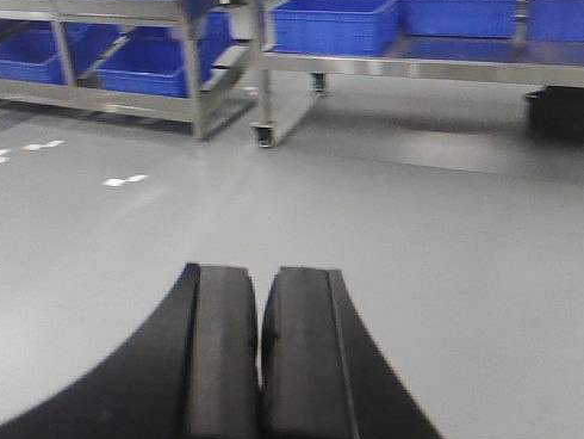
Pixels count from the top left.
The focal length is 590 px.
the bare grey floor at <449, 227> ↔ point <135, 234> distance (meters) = 0.93
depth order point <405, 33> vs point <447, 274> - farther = point <405, 33>
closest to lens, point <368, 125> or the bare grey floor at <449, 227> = bare grey floor at <449, 227>
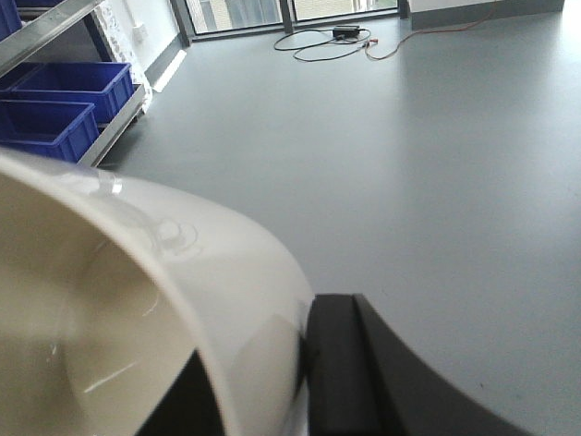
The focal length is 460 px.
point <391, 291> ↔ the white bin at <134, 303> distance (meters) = 1.25
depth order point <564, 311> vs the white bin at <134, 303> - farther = point <564, 311>
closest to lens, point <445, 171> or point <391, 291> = point <391, 291>
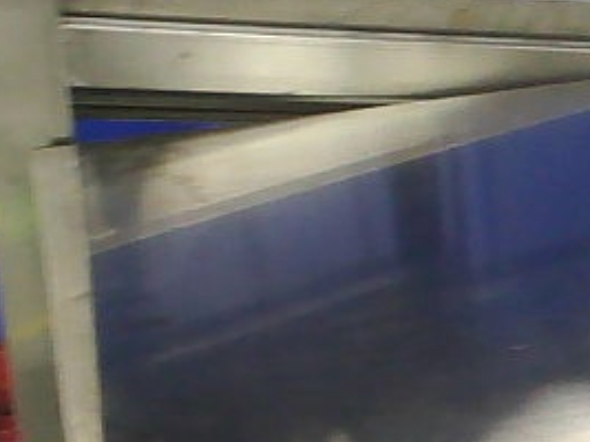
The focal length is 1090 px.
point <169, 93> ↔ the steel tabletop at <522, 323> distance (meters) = 0.34
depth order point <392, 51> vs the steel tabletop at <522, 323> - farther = point <392, 51>
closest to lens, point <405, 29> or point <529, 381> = point <529, 381>
